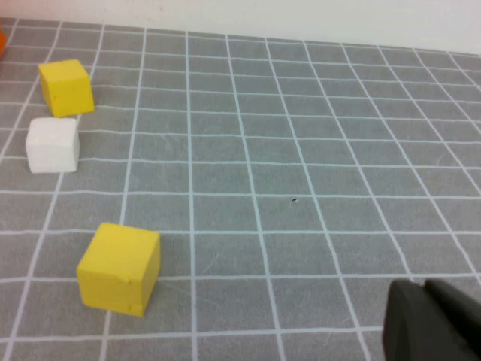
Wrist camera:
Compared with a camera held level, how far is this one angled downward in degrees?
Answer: 41
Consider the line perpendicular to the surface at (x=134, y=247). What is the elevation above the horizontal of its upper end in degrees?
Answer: 90
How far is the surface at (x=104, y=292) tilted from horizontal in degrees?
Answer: 90
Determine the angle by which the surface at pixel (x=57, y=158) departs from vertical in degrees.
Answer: 4
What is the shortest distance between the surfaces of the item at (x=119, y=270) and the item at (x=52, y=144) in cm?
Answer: 9.3
